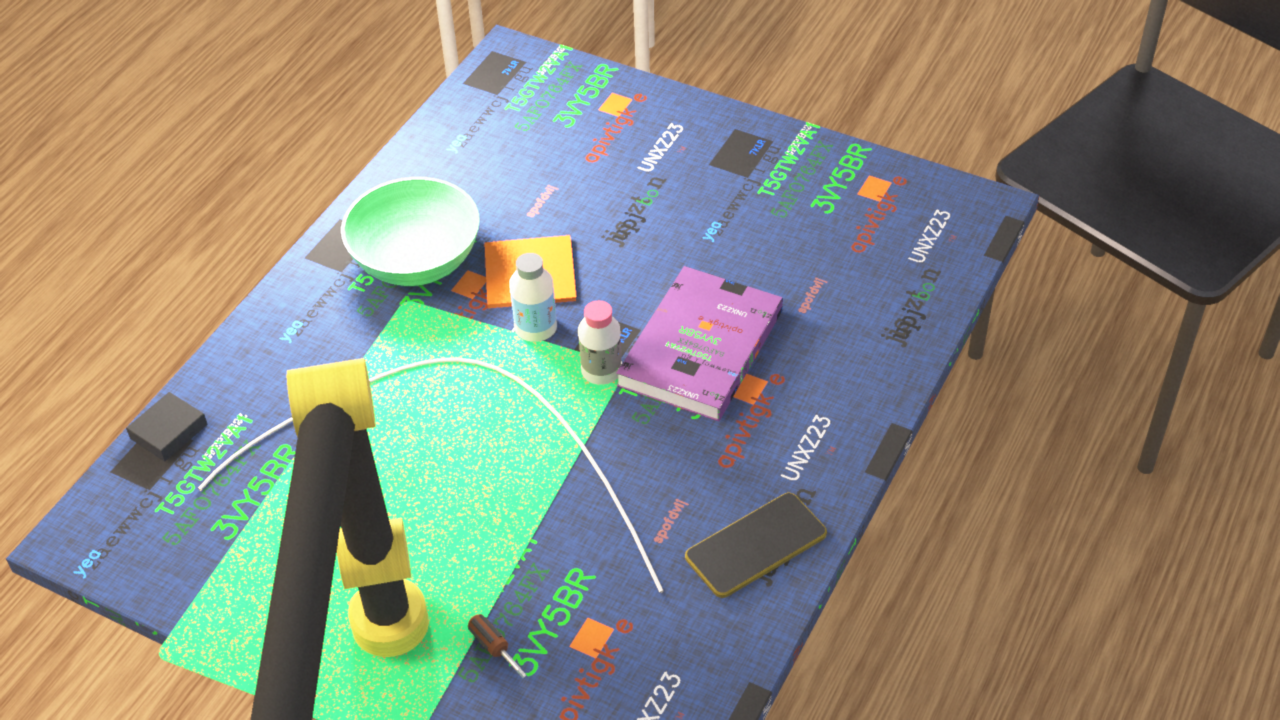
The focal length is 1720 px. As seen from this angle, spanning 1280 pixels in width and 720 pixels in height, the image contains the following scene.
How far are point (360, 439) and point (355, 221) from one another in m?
0.67

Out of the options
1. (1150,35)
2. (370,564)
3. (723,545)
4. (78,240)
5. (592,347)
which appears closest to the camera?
(370,564)

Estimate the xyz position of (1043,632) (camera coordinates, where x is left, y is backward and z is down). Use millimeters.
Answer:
(-659, -2817, 445)

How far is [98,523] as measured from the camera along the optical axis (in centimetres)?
183.3

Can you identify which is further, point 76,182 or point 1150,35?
point 76,182

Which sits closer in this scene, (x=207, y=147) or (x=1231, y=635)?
(x=1231, y=635)

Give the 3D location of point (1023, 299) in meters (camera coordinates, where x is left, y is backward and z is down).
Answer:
(-0.737, -3.312, -0.116)

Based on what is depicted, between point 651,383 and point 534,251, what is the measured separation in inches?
10.56

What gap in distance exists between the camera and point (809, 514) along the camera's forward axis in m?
1.81

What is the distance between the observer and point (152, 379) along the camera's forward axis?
3.23 metres

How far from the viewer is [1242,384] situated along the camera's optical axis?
315.7 cm

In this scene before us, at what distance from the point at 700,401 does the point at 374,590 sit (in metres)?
0.44

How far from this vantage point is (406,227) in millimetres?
2107

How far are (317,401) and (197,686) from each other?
155.1 centimetres

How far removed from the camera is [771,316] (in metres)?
1.98

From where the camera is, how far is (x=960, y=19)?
3891mm

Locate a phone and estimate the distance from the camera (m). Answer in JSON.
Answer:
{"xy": [755, 544], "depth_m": 1.784}

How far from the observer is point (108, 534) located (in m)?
1.82
